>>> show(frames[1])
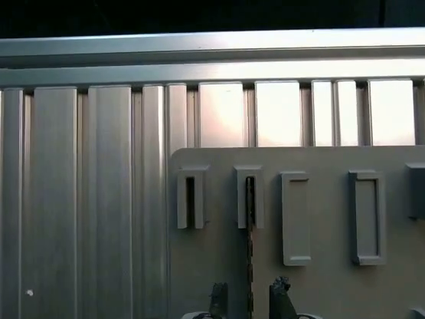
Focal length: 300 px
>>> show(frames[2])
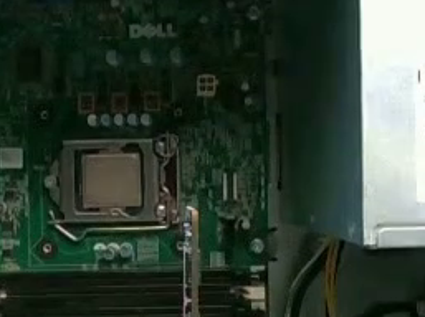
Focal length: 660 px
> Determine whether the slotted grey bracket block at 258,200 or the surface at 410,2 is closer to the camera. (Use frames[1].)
the slotted grey bracket block at 258,200
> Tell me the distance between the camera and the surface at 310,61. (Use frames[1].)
21.1 centimetres
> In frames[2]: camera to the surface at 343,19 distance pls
25.8 centimetres
